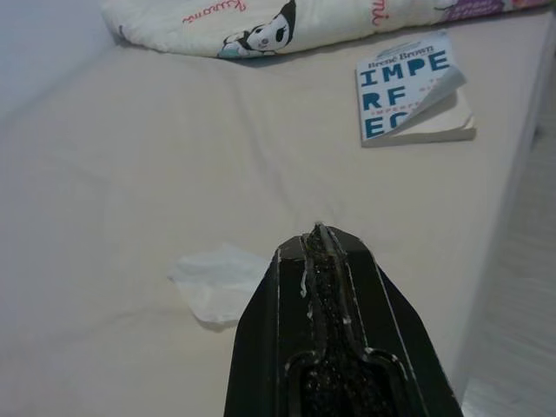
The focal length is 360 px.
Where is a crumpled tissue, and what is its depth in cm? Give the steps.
Pixel: (217, 280)
Edges: (193, 315), (232, 246)
Span in pixels = √((232 - 193)² + (315 - 246)²) = 79 px
Real span ≈ 8.6 cm
Distance = focal length × real span / span in pixels = 360 × 8.6 / 79 = 39.2 cm
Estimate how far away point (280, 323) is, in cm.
6.5
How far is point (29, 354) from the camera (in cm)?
36.1
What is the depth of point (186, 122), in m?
0.603
